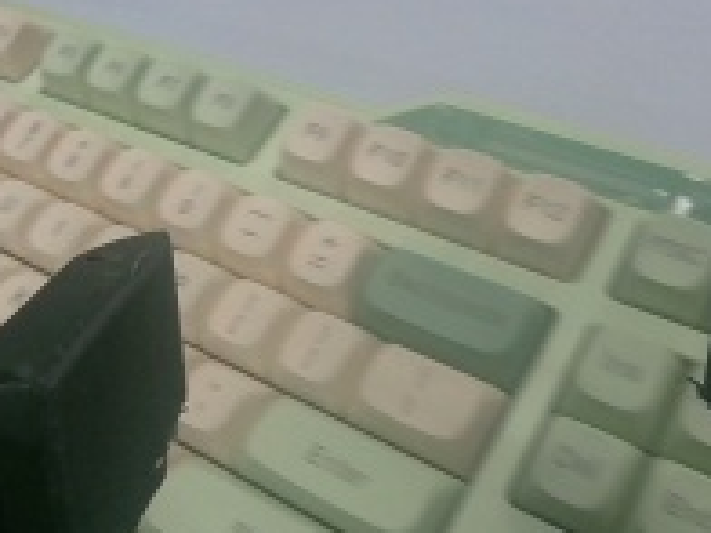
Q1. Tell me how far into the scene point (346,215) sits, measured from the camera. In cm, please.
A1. Approx. 17.8 centimeters.

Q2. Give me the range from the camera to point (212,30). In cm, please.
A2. Approx. 28.2 centimeters.

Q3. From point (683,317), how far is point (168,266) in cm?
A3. Approx. 9.7 centimeters.

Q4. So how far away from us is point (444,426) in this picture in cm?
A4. Approx. 14.1 centimeters.

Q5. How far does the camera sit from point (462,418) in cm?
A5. Approx. 14.1 centimeters.

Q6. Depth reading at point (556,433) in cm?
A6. Approx. 13.6 centimeters.

